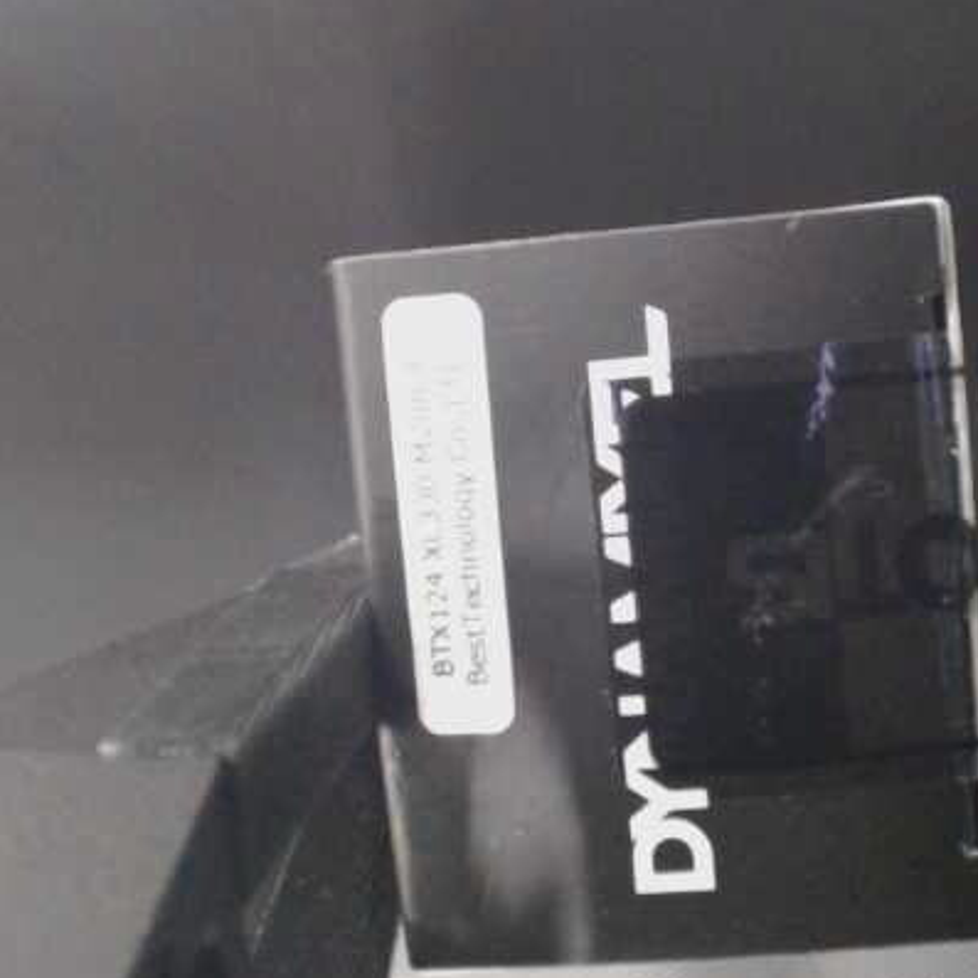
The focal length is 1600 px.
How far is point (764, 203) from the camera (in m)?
0.211
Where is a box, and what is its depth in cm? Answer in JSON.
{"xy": [663, 481], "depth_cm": 12.5}
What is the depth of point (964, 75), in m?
0.207
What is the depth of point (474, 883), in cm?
13.0
